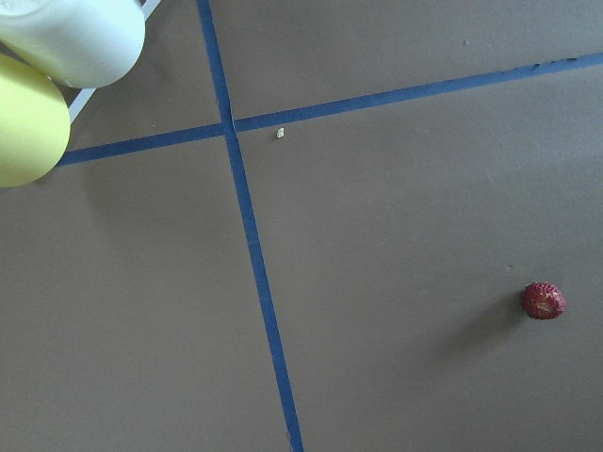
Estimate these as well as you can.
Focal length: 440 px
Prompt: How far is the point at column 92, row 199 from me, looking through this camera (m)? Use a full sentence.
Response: Along the camera's viewing axis, the point at column 92, row 199 is 0.338 meters out.

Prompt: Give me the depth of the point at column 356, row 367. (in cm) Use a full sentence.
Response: The distance from the camera to the point at column 356, row 367 is 35.9 centimeters.

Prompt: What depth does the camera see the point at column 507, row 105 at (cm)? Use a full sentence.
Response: From the lens, the point at column 507, row 105 is about 36.6 centimeters away.

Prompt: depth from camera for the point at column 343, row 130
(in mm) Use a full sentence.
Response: The point at column 343, row 130 sits 354 millimeters from the camera.

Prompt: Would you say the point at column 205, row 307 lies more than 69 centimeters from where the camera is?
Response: No

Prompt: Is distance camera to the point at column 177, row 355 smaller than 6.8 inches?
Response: No

